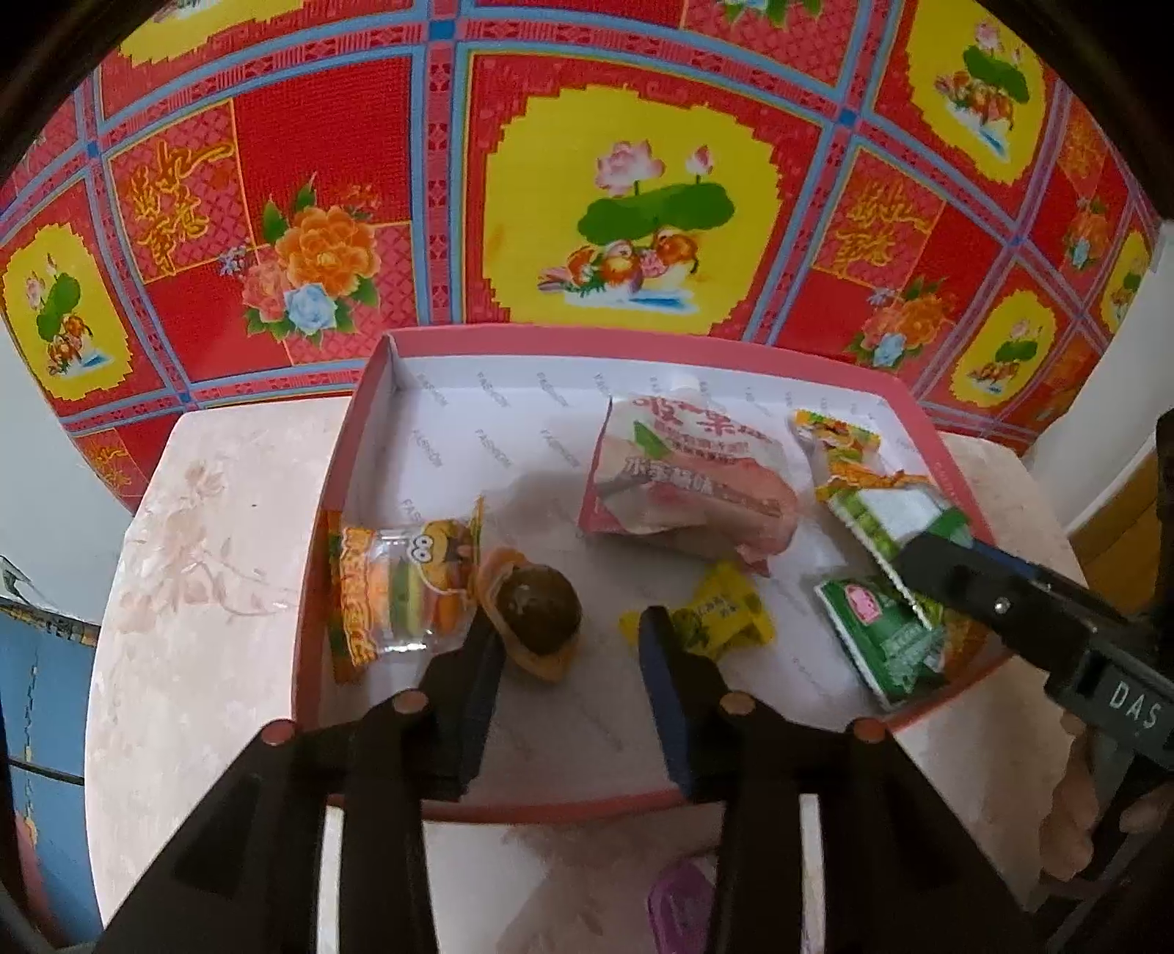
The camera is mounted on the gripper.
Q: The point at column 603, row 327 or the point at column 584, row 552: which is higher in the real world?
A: point at column 603, row 327
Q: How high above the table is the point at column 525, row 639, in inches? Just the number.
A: 0.8
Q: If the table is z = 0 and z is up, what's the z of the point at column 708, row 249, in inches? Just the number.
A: 2.9
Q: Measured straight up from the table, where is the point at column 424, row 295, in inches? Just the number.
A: 1.8
